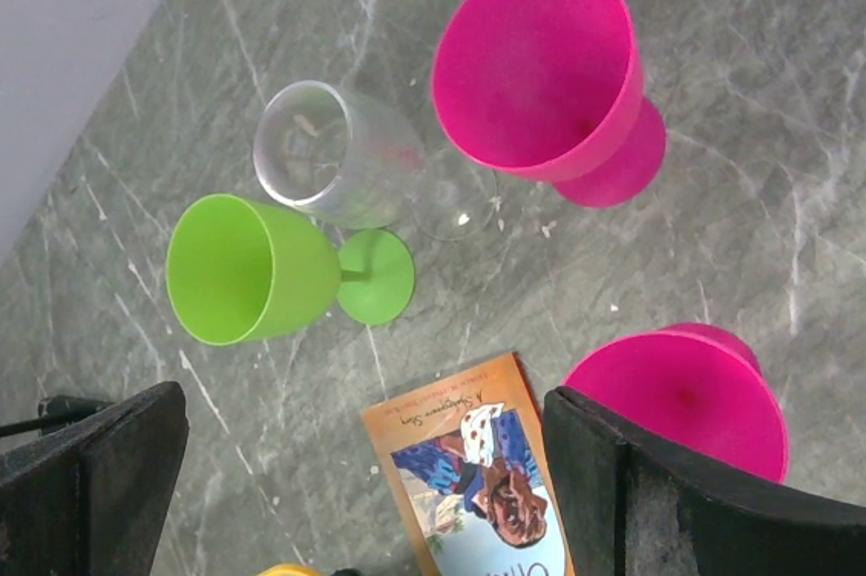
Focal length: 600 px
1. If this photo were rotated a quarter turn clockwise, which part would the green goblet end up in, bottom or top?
Top.
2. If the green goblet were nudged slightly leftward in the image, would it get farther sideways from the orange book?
Yes.
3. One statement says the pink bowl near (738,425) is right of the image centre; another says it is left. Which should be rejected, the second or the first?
The second.
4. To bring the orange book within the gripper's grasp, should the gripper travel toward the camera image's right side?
Yes.
